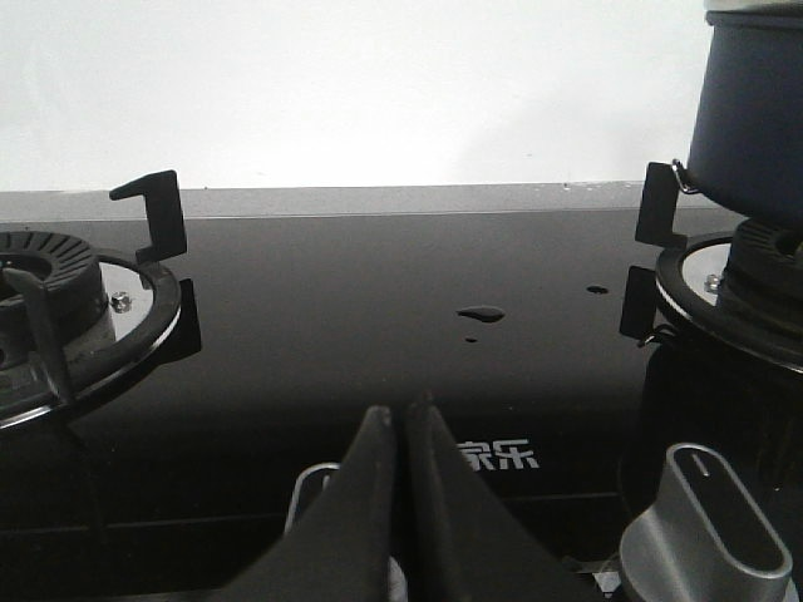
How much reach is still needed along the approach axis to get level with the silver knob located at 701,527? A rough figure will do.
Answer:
Roughly 2cm ahead of the tips.
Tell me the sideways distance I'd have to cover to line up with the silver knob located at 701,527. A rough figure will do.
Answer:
7cm right or so.
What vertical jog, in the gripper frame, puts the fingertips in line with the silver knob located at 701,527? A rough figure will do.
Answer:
Move 4cm down.
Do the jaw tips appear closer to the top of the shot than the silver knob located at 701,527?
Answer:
Yes.
